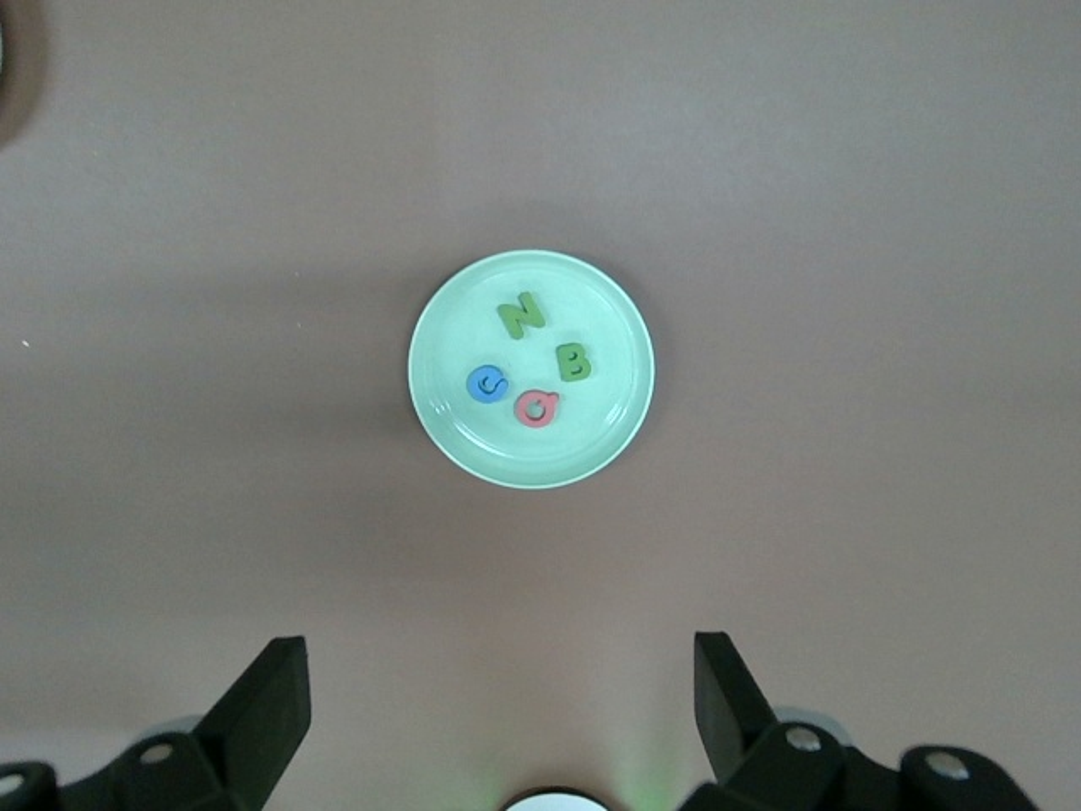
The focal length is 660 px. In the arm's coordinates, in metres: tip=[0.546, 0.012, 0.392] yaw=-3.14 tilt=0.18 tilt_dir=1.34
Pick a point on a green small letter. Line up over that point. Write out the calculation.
Green small letter: pixel (527, 313)
Where the gripper would land: (545, 342)
Gap right in the picture ≈ -0.014 m
Gap up in the picture ≈ 0.024 m
Picture right, in the arm's axes = (cos(yaw), sin(yaw)) = (cos(-3.14), sin(-3.14)) = (-1.000, -0.002)
Picture up, in the arm's axes = (-sin(yaw), cos(yaw)) = (0.002, -1.000)
Move = gap right × picture right + gap up × picture up = -0.014 × (-1.000, -0.002) + 0.024 × (0.002, -1.000) = (0.014, -0.024) m
Target = tip + move = (0.546, 0.012) + (0.014, -0.024) = (0.560, -0.012) m
Length of the move = √(0.014² + (-0.024)²) = 0.028 m
Lined up already (within 0.02 m)? 0.028 ≥ 0.02, so no
